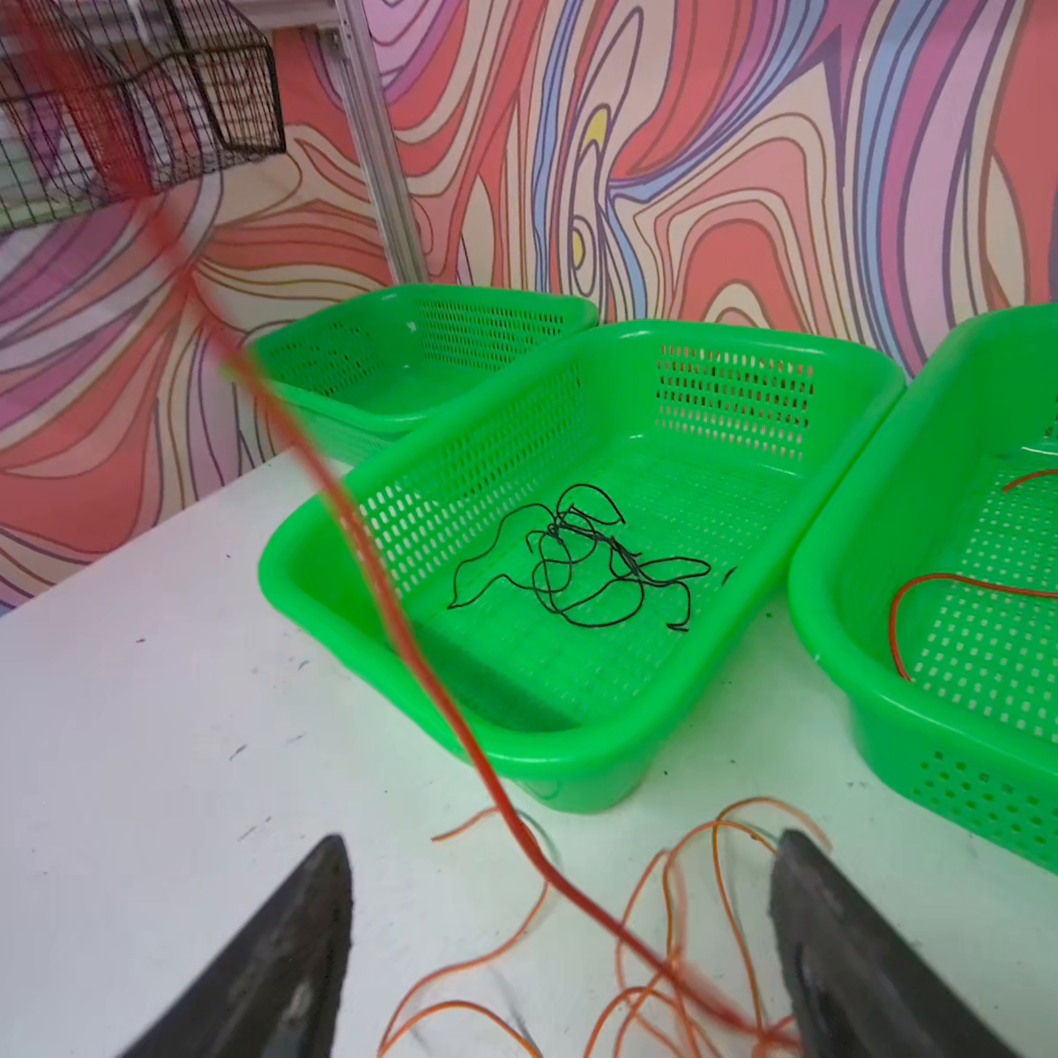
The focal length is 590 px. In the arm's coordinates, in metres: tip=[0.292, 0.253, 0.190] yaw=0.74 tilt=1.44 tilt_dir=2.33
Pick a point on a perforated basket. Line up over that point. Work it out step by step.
Perforated basket: pixel (1053, 689)
Where the gripper would land: below the picture
Error right in the picture ≈ 0.230 m
Error up in the picture ≈ 0.149 m
Picture right, in the arm's axes = (cos(yaw), sin(yaw)) = (cos(0.74), sin(0.74)) = (0.738, 0.674)
Picture up, in the arm's axes = (-sin(yaw), cos(yaw)) = (-0.674, 0.738)
Move = error right × picture right + error up × picture up = 0.230 × (0.738, 0.674) + 0.149 × (-0.674, 0.738) = (0.069, 0.265) m
Target = tip + move = (0.292, 0.253) + (0.069, 0.265) = (0.361, 0.518) m
Distance to move = √(0.069² + 0.265²) = 0.274 m
Already lined up (within 0.02 m)? 0.274 ≥ 0.02, so no
